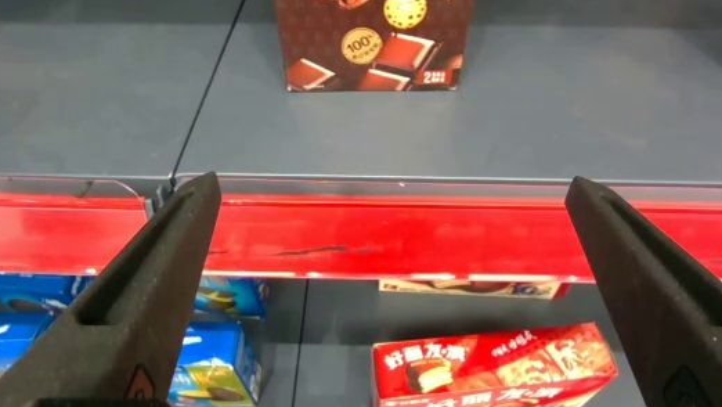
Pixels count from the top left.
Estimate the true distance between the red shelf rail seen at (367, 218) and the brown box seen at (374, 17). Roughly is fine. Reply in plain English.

distance from the red shelf rail seen at (367, 218) to the brown box seen at (374, 17) is roughly 10 cm

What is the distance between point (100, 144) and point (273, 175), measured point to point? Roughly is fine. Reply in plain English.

Point (100, 144) and point (273, 175) are 9 cm apart.

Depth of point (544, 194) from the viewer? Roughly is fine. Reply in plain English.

The distance from the camera to point (544, 194) is 20 cm.

